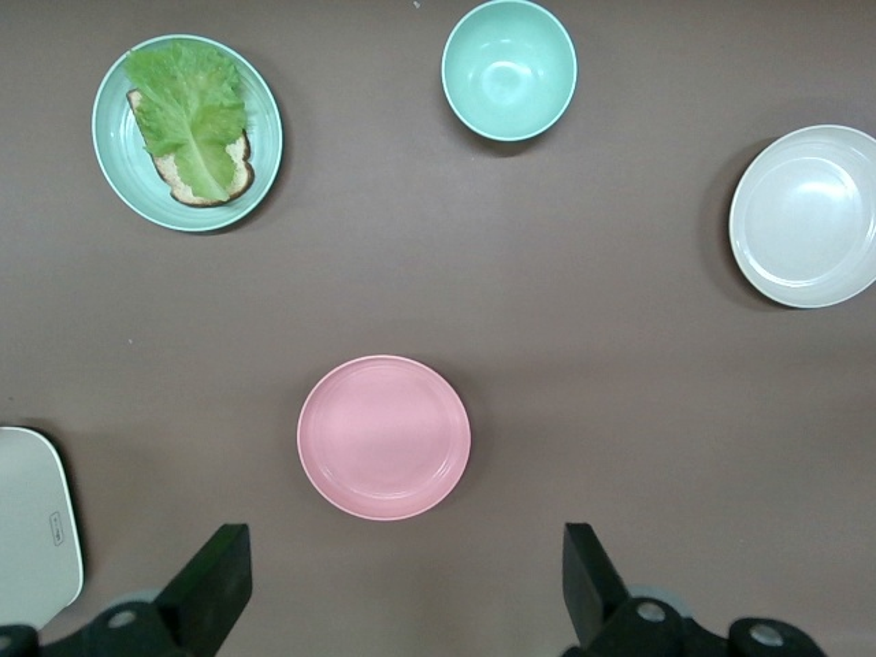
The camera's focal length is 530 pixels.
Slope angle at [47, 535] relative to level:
85°
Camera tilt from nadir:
8°
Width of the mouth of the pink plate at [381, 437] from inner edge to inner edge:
18.2 centimetres
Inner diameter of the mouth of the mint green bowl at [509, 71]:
13.0 centimetres
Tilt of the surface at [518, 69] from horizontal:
9°
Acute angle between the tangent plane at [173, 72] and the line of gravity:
86°
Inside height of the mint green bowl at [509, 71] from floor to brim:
2.7 centimetres
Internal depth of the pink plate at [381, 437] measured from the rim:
1.8 centimetres
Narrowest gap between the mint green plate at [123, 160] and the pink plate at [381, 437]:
19.5 centimetres
